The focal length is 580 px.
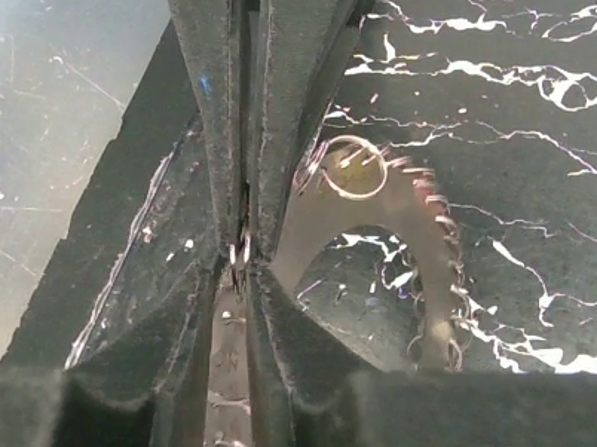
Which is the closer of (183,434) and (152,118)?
(183,434)

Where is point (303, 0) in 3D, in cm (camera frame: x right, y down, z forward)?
(0.1, -4.6, 11.9)

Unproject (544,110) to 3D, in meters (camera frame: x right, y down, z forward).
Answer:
(0.140, -0.065, 0.348)

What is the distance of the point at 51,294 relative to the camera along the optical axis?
381mm

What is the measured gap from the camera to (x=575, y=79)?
1.152 ft

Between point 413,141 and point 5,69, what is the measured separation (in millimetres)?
355

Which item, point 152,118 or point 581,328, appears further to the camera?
point 152,118

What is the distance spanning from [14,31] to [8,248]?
21.5 cm

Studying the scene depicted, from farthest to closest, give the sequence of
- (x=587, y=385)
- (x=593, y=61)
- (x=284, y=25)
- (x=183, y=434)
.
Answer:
(x=593, y=61), (x=284, y=25), (x=183, y=434), (x=587, y=385)

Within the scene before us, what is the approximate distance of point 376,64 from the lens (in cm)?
38.7

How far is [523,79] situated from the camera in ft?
1.18

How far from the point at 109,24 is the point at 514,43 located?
1.017 feet

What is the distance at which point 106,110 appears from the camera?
43.0 cm

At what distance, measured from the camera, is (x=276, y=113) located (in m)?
0.13

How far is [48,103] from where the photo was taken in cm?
44.8

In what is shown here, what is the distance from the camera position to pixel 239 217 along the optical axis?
14.8 cm

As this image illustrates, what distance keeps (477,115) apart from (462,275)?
0.10 meters

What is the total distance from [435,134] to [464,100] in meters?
0.03

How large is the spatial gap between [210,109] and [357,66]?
0.28 metres

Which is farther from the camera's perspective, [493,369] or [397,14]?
[397,14]

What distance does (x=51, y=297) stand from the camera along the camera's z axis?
38.0cm

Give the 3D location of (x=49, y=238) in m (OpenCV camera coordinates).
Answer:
(-0.177, 0.011, 0.399)

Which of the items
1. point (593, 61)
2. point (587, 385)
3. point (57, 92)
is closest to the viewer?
point (587, 385)
